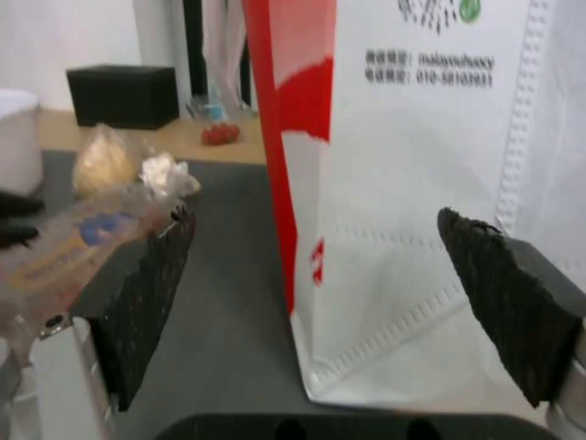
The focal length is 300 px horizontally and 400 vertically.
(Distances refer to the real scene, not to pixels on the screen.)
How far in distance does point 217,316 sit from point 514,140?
0.762 ft

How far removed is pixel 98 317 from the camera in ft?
0.247

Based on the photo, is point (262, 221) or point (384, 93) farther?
point (262, 221)

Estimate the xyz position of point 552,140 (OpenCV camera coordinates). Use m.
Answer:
(0.120, -0.030, 0.137)

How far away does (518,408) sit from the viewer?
0.597 ft

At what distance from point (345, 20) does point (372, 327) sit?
12.9 cm

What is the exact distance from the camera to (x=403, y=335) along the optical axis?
178 millimetres

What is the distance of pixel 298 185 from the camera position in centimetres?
17.8

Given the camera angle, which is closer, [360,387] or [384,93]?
[384,93]

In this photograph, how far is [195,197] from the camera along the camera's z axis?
0.435m

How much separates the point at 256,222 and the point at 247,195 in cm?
6.7

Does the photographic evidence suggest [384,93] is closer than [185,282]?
Yes

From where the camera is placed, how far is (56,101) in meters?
0.832

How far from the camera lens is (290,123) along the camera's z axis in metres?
0.174

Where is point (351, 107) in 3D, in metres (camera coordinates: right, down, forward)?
(0.030, -0.045, 0.151)

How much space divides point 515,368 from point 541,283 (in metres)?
0.021

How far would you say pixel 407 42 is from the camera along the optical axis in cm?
13.9

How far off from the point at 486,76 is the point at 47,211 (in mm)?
492

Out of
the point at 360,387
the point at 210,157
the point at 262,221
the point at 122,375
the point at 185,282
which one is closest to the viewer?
the point at 122,375

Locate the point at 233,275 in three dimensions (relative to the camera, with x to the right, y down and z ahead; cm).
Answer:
(-6.2, 3.9, 30.5)

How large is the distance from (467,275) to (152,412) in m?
0.202

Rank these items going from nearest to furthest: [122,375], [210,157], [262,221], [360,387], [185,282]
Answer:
[122,375] < [360,387] < [185,282] < [262,221] < [210,157]

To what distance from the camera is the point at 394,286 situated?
0.559 ft
